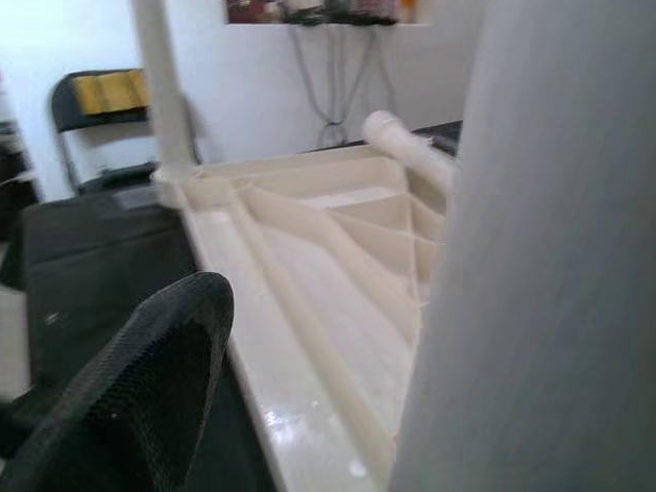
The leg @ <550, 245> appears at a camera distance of 4.8 centimetres.
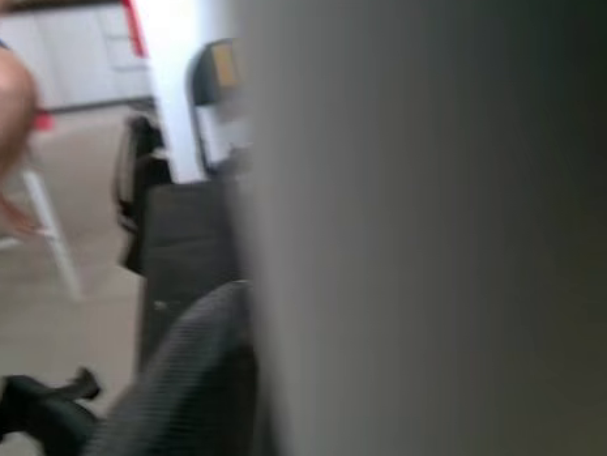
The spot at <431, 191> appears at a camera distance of 4.6 centimetres.
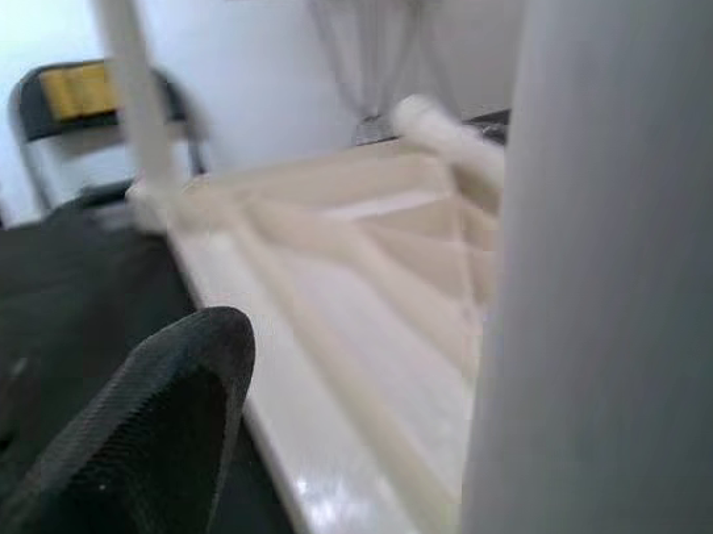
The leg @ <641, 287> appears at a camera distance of 5.6 centimetres.
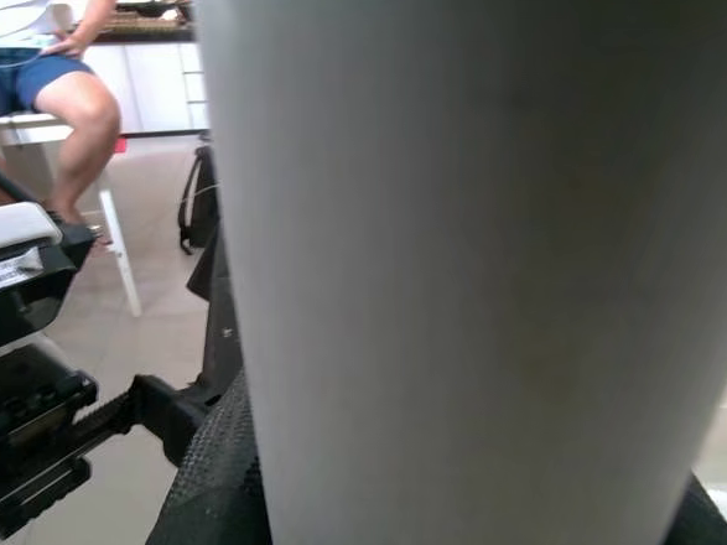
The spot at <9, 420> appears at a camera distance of 14.4 centimetres.
